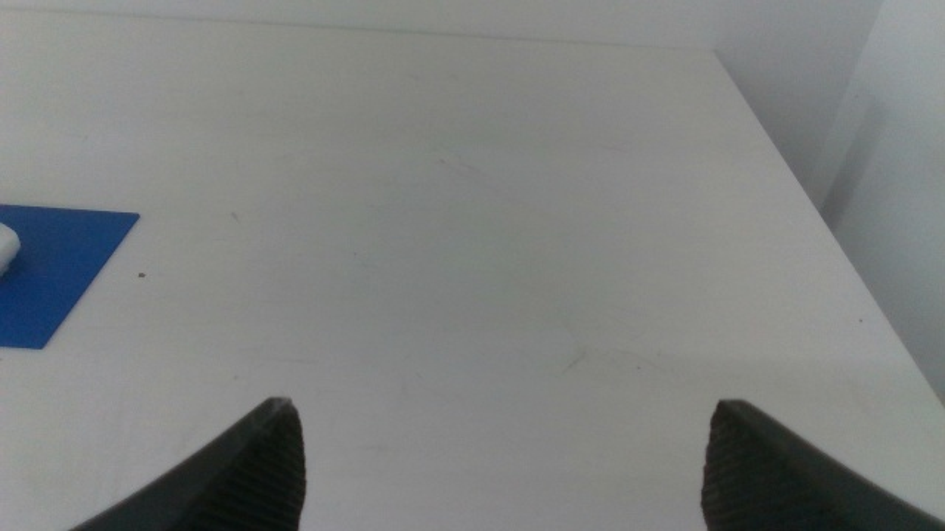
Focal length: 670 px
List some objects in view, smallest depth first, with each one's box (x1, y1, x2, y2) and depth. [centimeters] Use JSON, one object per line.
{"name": "white object", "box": [0, 223, 21, 276], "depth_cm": 33.9}
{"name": "blue mat", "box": [0, 205, 139, 350], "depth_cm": 35.2}
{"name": "white object", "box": [0, 12, 945, 531], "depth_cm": 35.4}

